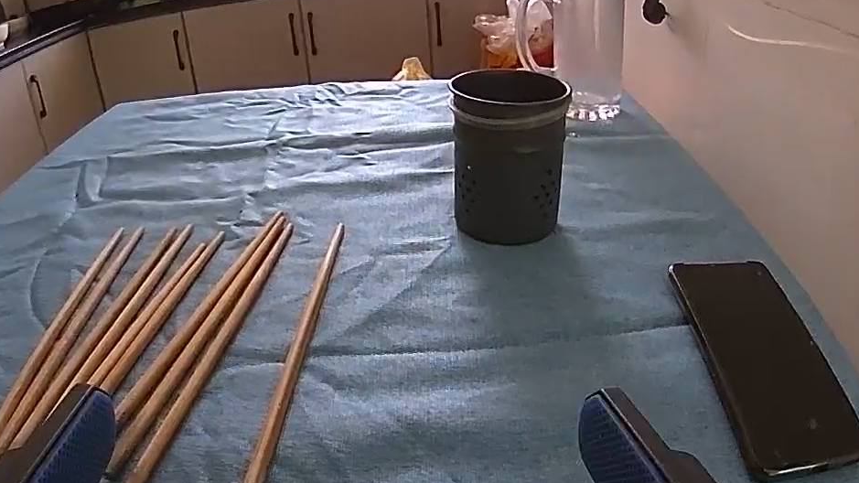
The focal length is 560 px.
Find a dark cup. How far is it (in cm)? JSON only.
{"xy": [506, 112], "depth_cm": 31.8}
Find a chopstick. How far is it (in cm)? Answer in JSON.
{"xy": [263, 456], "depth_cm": 22.6}
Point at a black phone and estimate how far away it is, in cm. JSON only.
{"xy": [791, 414], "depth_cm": 19.4}
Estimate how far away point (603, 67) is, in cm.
53.2
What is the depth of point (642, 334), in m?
0.274
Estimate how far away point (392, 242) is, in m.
0.380
